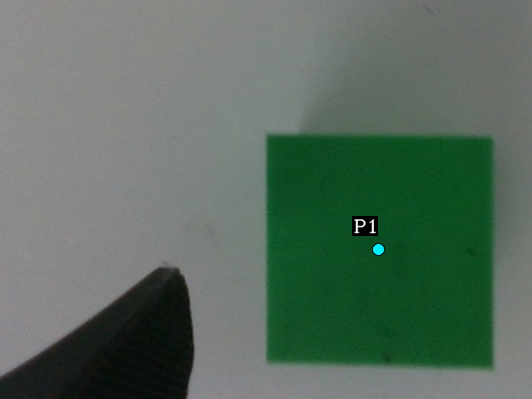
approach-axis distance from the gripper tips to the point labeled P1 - 0.7in.
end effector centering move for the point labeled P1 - Right by 0.0in, then up by 0.3in.
